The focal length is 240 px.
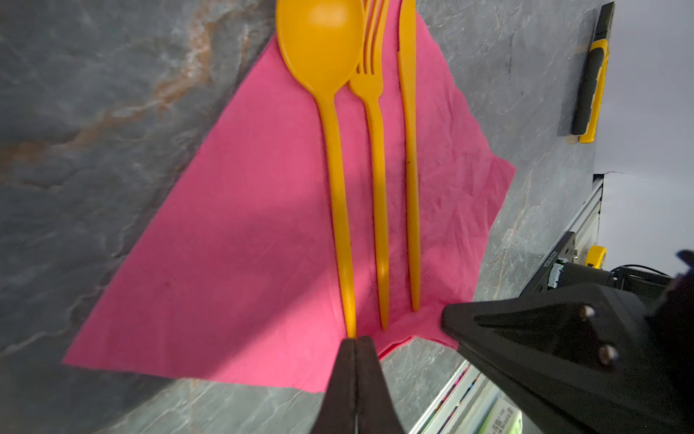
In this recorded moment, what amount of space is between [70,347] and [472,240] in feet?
0.728

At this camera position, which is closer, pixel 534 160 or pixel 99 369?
pixel 99 369

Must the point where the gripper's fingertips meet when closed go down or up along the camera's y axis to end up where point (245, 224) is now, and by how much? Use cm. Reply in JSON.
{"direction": "up", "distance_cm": 4.7}

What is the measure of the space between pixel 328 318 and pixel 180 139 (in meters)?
0.102

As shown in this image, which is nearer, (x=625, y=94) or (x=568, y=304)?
(x=568, y=304)

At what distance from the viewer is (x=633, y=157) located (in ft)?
1.530

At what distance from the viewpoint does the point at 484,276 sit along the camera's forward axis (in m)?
0.244

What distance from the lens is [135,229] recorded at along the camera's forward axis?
8.4cm

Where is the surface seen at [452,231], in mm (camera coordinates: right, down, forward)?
(75, 12, 181)

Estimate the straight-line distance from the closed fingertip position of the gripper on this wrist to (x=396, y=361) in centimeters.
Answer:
10.3

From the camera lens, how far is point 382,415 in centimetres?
6.1

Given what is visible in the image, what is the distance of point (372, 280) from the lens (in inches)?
5.86

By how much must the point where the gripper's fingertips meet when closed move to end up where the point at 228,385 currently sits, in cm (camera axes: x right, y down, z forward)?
(-5.4, 2.1, 1.5)

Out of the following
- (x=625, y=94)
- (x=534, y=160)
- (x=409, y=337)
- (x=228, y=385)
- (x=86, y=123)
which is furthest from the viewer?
(x=625, y=94)

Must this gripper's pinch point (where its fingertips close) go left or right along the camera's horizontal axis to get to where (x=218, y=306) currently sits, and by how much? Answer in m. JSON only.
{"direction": "left", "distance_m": 0.054}

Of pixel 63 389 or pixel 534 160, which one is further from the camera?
pixel 534 160

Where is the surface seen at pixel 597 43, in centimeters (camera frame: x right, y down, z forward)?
(34.0, -22.0, 33.7)

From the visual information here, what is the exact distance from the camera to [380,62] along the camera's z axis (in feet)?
0.413

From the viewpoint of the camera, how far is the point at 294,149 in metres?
0.109

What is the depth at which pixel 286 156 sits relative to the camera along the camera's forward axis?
0.352 ft

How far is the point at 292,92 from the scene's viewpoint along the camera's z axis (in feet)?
0.344

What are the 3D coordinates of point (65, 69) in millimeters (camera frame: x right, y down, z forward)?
(-83, -39, 70)

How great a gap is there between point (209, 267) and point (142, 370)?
0.040 m

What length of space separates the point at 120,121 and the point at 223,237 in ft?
0.155

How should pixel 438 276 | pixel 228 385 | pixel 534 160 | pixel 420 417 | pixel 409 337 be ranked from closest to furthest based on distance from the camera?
pixel 228 385
pixel 409 337
pixel 438 276
pixel 420 417
pixel 534 160

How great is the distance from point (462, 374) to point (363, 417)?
0.798 feet

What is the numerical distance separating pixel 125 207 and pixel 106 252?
0.015m
